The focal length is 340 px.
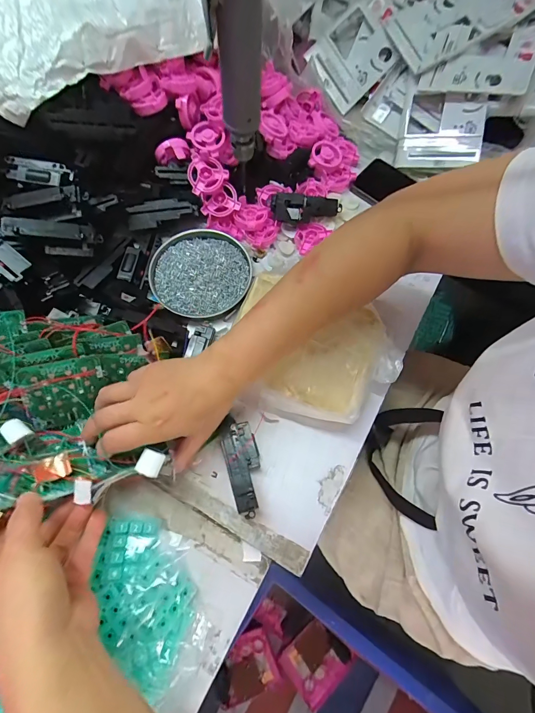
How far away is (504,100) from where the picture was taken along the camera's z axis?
49.6cm

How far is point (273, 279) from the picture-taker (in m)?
0.438

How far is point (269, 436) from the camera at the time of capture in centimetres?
41.2

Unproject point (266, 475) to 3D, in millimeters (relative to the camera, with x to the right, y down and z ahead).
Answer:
(-1, 140, 399)

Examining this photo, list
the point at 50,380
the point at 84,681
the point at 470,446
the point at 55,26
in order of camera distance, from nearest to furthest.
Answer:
the point at 84,681, the point at 470,446, the point at 50,380, the point at 55,26

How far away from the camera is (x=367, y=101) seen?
1.850 feet

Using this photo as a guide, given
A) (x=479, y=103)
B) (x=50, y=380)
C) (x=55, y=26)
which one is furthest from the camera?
(x=479, y=103)

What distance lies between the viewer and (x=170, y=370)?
335 mm

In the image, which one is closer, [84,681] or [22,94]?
[84,681]

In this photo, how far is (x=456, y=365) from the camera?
22.67 inches

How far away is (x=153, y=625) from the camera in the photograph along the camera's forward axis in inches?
12.33

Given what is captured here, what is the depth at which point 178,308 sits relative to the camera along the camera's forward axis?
1.492ft

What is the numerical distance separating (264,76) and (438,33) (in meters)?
0.264

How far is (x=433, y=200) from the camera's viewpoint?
11.11 inches

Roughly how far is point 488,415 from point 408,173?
17.58 inches

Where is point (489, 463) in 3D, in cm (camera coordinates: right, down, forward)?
(17.9, 8.7, 27.5)

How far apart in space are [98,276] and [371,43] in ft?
1.910

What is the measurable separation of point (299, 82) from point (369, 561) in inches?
28.52

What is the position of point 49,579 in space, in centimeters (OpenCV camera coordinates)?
(-14.2, 14.5, 22.2)

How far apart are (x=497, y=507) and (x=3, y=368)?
1.438 ft

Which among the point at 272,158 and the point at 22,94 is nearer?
the point at 22,94

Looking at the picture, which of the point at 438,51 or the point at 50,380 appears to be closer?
the point at 50,380

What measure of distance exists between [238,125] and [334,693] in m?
1.192
